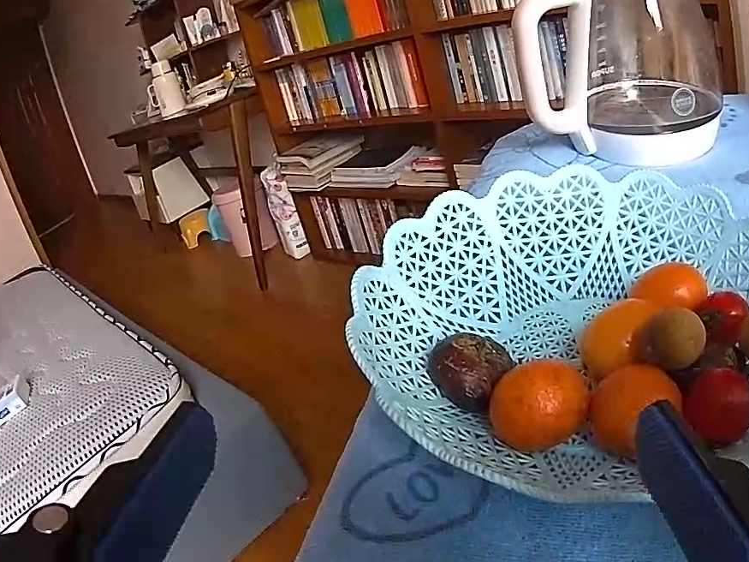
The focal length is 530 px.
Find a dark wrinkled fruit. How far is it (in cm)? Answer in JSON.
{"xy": [466, 365], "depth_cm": 21.7}
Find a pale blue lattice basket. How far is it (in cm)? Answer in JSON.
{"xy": [519, 265], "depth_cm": 29.7}
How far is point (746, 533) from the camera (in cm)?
6.2
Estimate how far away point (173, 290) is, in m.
2.30
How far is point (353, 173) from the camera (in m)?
1.83
